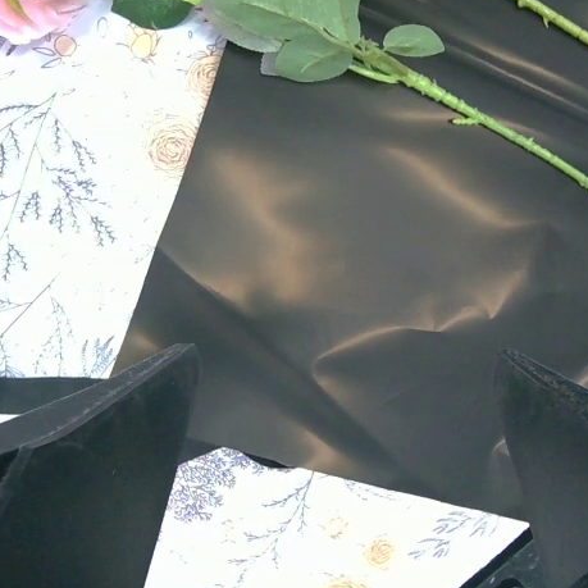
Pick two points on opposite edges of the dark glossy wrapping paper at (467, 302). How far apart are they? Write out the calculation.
Actual size ≈ 29.5 cm
Edges: (422, 494), (535, 16)
Size in pixels = √((535 − 422)² + (494 − 16)²) = 491 px
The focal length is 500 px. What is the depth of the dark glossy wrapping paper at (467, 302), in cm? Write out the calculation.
Depth = focal length × actual size / size in pixels = 500 × 29.5 / 491 = 30.0 cm
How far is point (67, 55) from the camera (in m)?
0.257
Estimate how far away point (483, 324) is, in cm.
30.9
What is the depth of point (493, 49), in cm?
28.5
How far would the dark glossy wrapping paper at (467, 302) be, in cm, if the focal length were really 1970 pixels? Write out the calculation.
Depth = focal length × actual size / size in pixels = 1970 × 29.5 / 491 = 118.4 cm
